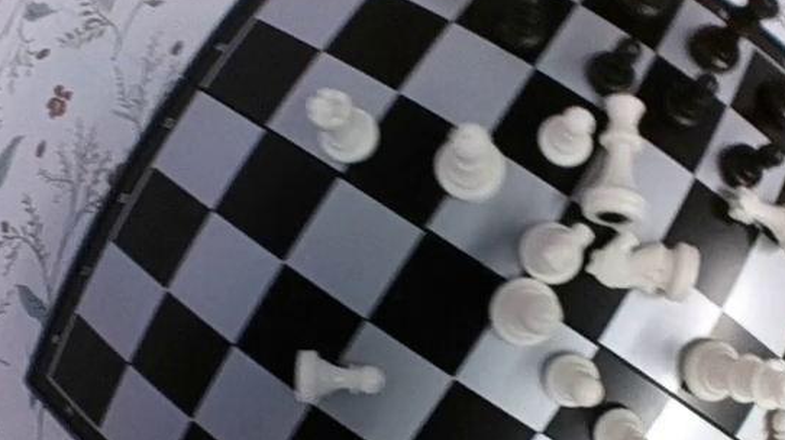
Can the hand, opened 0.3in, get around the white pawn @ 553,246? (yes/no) no
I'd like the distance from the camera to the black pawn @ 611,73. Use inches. ~5.5in
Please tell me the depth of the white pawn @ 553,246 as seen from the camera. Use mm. ~134mm
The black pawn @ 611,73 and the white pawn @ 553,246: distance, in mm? ~60mm
